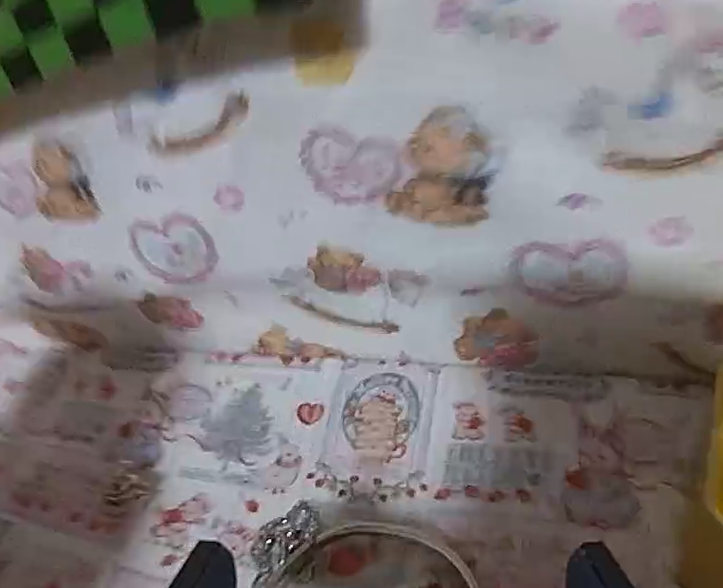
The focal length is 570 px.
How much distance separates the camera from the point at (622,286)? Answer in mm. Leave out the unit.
163
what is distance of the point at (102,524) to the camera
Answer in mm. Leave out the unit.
182
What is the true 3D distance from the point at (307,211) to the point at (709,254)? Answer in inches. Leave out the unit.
4.8
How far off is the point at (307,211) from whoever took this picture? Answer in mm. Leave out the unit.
172
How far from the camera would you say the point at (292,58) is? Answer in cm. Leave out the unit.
13.8
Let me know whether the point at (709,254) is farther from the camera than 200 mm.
No.
